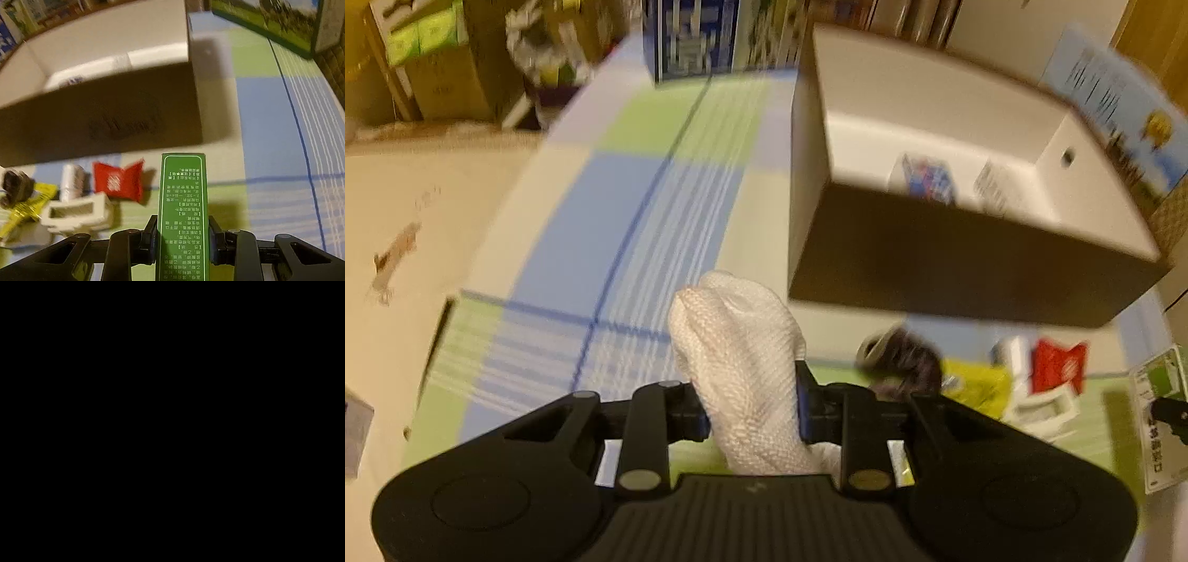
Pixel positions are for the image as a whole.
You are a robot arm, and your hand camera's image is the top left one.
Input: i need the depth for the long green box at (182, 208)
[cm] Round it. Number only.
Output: 12
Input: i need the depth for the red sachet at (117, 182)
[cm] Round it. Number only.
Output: 24
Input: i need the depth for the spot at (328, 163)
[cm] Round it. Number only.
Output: 22
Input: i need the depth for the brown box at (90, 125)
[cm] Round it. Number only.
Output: 24
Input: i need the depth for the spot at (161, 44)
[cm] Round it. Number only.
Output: 42
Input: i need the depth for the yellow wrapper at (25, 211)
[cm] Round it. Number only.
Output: 22
